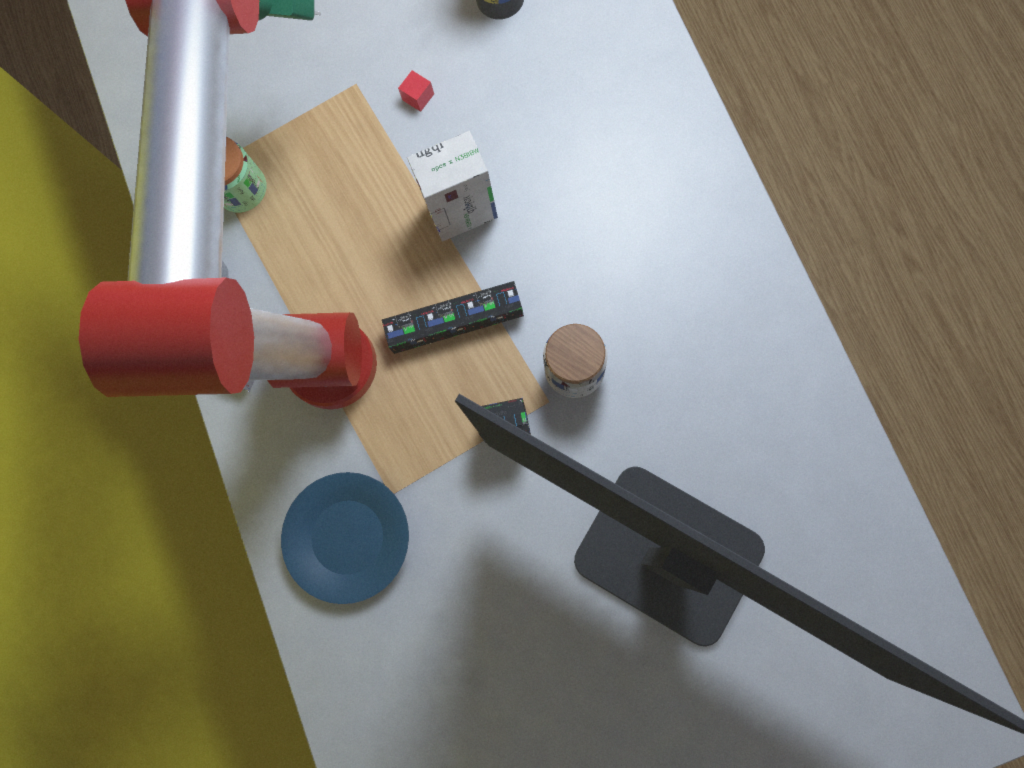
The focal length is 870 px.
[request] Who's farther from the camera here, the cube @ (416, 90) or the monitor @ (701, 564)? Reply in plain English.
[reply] I'd go with the cube.
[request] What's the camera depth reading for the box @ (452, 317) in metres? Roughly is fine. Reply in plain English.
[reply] About 1.2 meters from the camera.
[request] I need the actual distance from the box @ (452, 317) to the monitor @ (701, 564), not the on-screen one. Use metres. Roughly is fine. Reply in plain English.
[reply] Roughly 0.5 meters.
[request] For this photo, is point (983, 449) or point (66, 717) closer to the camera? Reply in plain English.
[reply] Point (66, 717), it seems.
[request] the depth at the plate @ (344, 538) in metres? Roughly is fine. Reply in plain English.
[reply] Depth: 1.2 meters.
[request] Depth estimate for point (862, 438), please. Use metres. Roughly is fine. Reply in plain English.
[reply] Its depth is about 1.2 meters.
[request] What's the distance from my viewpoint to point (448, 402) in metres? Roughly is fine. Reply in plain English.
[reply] Around 1.2 meters.
